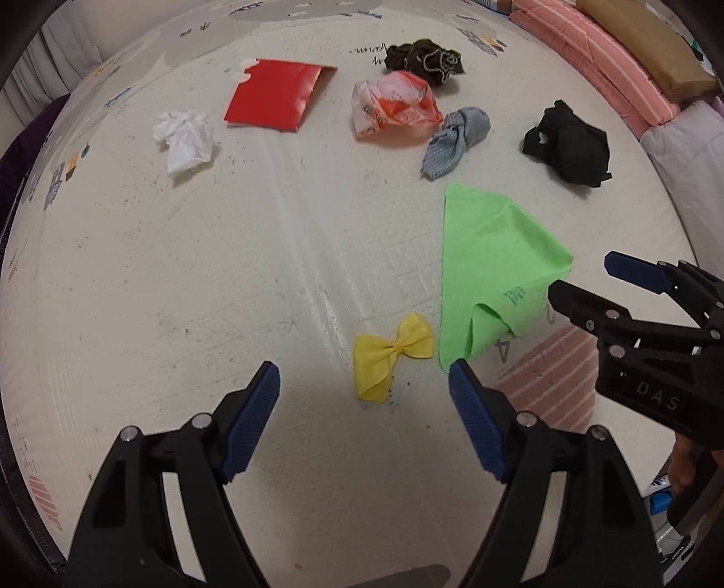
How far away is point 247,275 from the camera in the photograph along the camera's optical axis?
20.5 cm

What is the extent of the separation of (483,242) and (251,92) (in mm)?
282

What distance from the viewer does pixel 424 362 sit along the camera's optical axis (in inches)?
7.74

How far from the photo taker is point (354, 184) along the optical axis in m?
0.23

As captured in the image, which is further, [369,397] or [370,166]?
[370,166]

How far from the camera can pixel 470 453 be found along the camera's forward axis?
18.0 centimetres

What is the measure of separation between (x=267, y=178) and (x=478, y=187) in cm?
20.0

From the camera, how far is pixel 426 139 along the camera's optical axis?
250 millimetres

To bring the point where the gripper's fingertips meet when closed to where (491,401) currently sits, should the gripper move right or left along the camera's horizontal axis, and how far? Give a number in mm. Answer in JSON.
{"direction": "right", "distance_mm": 44}

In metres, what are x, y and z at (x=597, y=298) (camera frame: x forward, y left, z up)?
(0.100, -0.114, -0.002)

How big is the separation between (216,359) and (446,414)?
0.18 meters

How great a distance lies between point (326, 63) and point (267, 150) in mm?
184

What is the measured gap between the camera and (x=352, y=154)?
0.24m

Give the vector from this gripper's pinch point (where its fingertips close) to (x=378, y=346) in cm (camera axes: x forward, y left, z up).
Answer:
(6.3, -1.0, -0.2)

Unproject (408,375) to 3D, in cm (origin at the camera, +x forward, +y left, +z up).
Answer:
(19.3, -3.3, -5.9)

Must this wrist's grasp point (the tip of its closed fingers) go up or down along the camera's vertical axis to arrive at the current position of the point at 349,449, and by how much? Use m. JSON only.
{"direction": "down", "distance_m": 0.078}

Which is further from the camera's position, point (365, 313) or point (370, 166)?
point (370, 166)

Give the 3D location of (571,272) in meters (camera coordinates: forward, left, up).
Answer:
(0.224, -0.212, 0.022)

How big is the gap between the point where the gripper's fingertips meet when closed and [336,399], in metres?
0.07

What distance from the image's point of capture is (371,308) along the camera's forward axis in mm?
204

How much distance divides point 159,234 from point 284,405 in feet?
0.65

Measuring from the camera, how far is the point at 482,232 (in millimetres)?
225

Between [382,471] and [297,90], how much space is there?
354mm

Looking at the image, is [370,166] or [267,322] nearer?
[267,322]

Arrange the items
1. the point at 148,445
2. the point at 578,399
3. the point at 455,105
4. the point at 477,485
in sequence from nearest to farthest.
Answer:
the point at 148,445 < the point at 477,485 < the point at 578,399 < the point at 455,105

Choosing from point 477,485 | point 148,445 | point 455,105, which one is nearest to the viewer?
point 148,445

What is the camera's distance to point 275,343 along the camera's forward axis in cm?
19.4
